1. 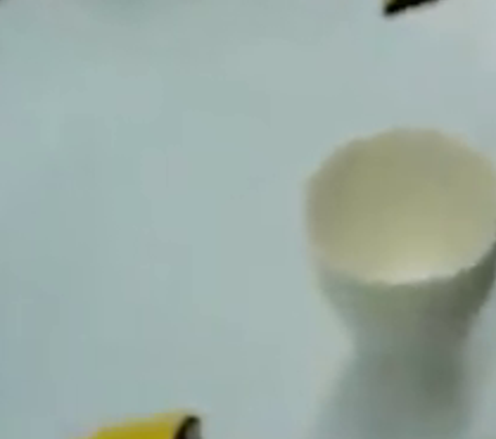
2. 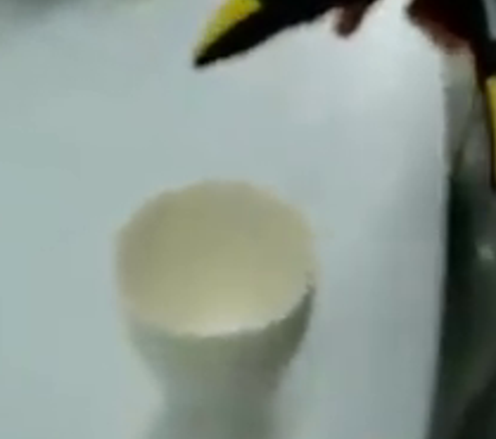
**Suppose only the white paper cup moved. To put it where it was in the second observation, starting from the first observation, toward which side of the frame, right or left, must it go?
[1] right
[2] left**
2

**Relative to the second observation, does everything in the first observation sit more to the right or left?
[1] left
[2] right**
2

